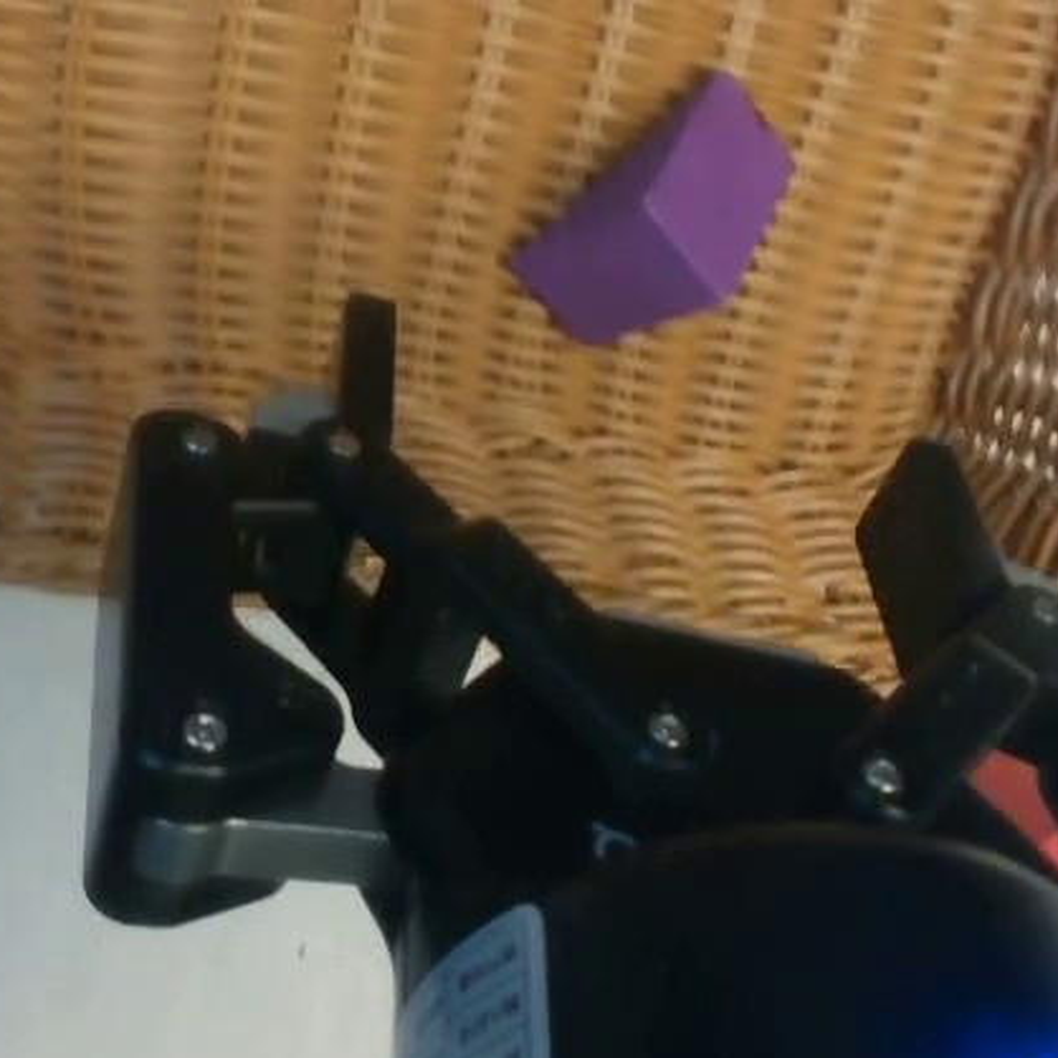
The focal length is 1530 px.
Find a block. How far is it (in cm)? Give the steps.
Position in the image: (659, 211)
Edges: (565, 330), (774, 131)
Size in the image = √((774 − 565)² + (330 − 131)²) = 289 px
True size ≈ 5.9 cm
Distance = focal length × true size ÷ size in the image = 1530 × 5.9 ÷ 289 = 31.2 cm
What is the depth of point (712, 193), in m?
0.312
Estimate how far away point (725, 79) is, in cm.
31.9
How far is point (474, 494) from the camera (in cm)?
34.3
